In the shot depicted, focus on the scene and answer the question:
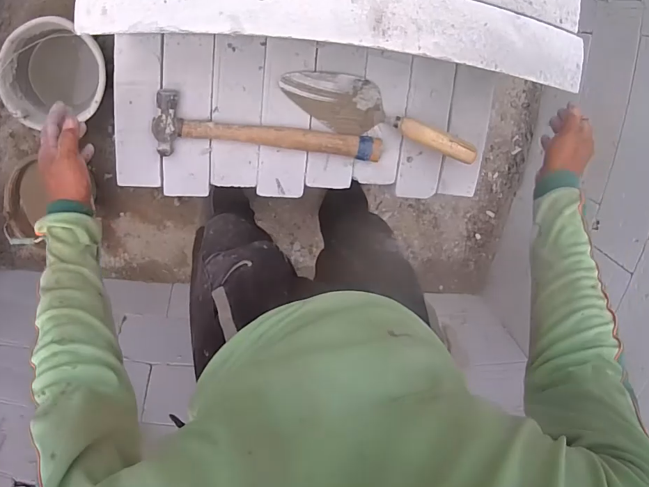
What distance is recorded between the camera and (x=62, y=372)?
331 mm

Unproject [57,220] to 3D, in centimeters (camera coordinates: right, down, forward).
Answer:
(-28.7, -2.2, 39.8)

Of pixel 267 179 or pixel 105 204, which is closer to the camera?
pixel 267 179

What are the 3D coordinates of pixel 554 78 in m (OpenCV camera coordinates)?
(0.292, -0.199, 0.450)

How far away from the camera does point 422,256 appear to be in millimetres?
1476

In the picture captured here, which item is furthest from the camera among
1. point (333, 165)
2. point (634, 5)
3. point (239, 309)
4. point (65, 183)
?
point (634, 5)

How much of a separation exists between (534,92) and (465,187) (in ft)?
2.778

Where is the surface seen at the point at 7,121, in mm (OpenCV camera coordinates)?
(-941, -363, 987)

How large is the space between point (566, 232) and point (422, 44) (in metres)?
0.270

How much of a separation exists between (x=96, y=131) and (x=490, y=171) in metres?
1.260

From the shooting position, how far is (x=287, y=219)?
1297mm

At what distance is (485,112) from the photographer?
26.12 inches

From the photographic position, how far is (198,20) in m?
0.367

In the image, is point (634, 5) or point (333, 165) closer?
point (333, 165)

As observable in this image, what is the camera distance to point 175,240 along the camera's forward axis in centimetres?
126.3

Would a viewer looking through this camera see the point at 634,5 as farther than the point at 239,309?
Yes

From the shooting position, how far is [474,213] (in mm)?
1422

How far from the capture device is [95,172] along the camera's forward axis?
112.1cm

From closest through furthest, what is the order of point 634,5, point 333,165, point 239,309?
point 239,309, point 333,165, point 634,5

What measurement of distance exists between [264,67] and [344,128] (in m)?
0.152

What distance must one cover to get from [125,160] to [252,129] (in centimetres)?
20.7

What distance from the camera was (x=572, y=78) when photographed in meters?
0.455

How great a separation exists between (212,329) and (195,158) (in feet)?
0.872
